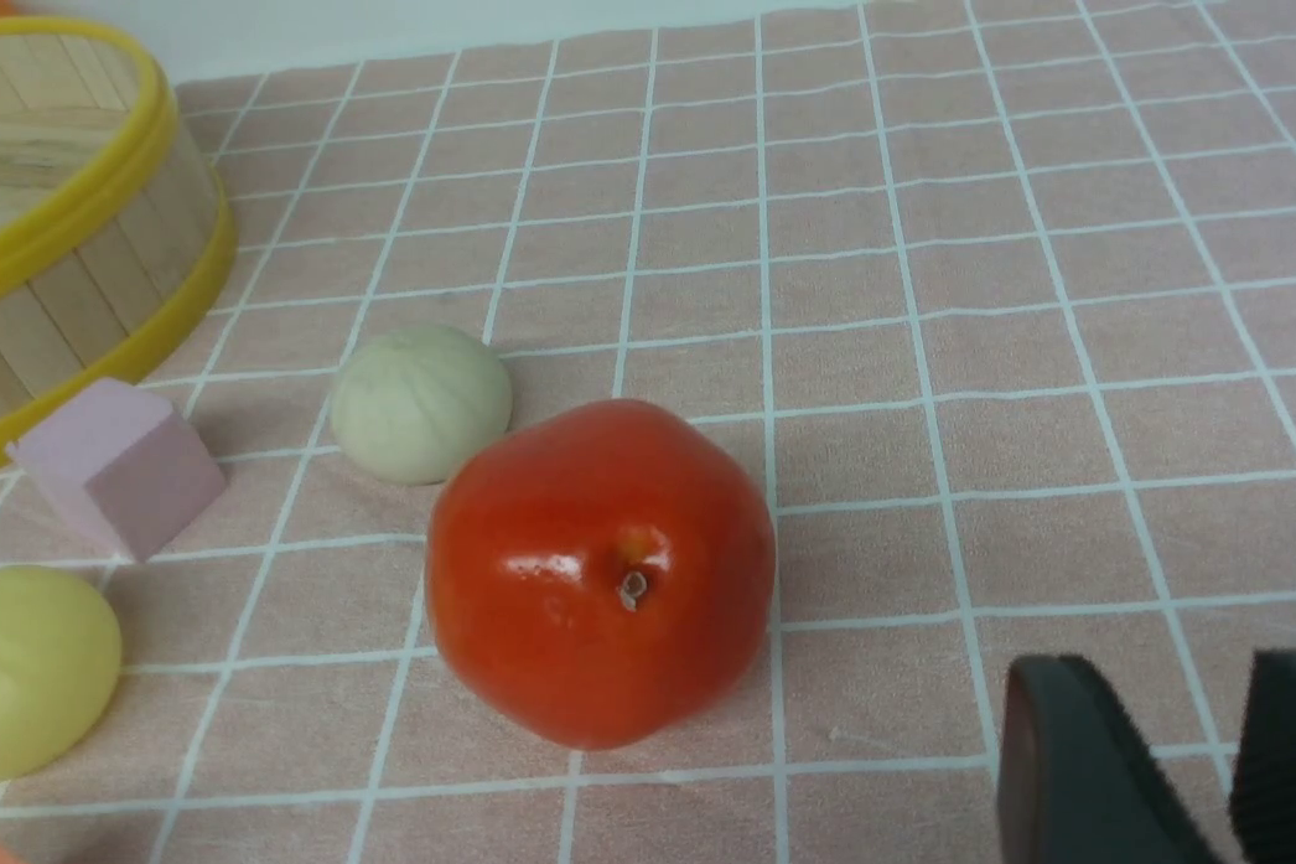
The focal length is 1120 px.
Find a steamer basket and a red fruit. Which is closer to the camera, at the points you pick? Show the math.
Steamer basket: at (70, 243), depth ≈ 36.3 cm
Red fruit: at (604, 553), depth ≈ 22.8 cm
Compare the depths: 22.8 < 36.3
Closer to the camera: red fruit
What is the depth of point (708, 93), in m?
0.489
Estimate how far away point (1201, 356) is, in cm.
33.6
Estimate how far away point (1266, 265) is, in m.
0.360
